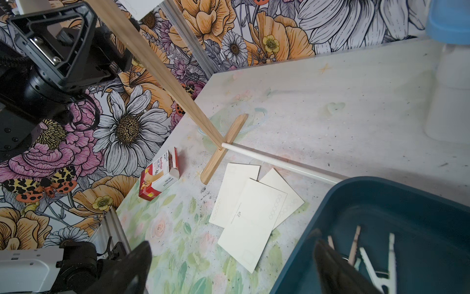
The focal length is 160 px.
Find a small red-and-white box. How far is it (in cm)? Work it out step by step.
Pixel: (160, 175)
Edges: (139, 192), (177, 160)
Size in pixels = √((177 − 139)² + (192 − 160)²) = 50 px
Physical size ≈ 15.7 cm
Depth = focal length × physical size ÷ size in pixels = 160 × 15.7 ÷ 50 = 50.2 cm
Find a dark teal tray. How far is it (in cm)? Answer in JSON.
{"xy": [364, 206], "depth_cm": 23.9}
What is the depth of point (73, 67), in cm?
18.7
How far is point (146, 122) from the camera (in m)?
0.669
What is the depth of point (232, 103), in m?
0.577
